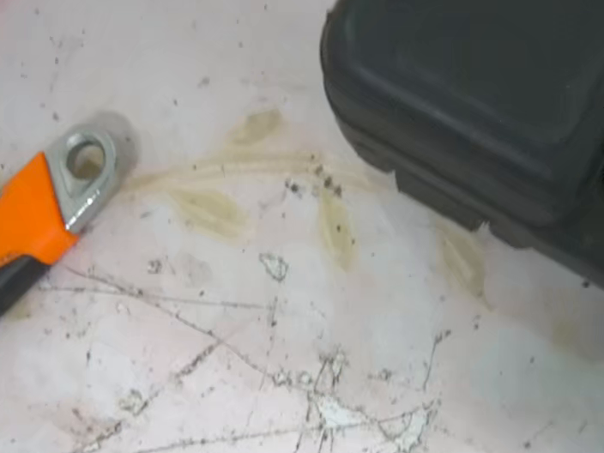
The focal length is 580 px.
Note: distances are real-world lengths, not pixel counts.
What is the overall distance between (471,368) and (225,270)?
0.282 ft

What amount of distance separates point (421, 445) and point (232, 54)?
0.453 ft

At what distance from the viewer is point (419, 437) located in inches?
6.77

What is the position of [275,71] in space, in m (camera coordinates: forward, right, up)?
(0.206, -0.007, 0.048)

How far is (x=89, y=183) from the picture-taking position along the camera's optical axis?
202mm

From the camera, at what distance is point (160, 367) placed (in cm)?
19.6

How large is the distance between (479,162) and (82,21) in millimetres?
161

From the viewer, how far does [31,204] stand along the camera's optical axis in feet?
0.659

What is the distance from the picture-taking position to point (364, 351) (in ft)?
0.594

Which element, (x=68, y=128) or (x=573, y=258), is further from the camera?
(x=68, y=128)

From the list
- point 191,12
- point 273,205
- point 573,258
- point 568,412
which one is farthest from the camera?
point 191,12

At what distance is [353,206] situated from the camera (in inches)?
7.53

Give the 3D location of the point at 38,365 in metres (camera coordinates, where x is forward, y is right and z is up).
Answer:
(0.205, -0.088, -0.045)

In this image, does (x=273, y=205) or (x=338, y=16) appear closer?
(x=338, y=16)

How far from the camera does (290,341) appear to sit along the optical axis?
187mm

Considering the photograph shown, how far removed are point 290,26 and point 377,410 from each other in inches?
4.90

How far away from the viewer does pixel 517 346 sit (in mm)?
170

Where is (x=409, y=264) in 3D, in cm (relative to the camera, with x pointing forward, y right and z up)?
(18.3, 3.6, -1.2)

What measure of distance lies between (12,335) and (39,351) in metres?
0.011

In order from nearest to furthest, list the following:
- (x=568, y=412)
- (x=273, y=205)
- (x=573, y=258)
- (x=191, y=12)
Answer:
(x=573, y=258) → (x=568, y=412) → (x=273, y=205) → (x=191, y=12)

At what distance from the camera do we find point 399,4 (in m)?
0.132

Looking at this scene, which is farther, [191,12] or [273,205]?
[191,12]
